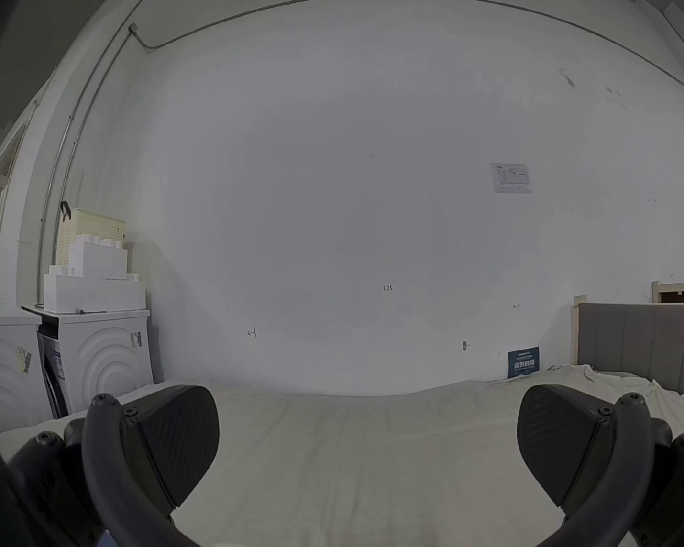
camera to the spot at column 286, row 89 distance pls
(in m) About 1.31 metres.
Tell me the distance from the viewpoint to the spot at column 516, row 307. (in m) About 1.09 metres.
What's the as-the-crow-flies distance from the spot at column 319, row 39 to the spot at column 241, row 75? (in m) About 0.56 metres.
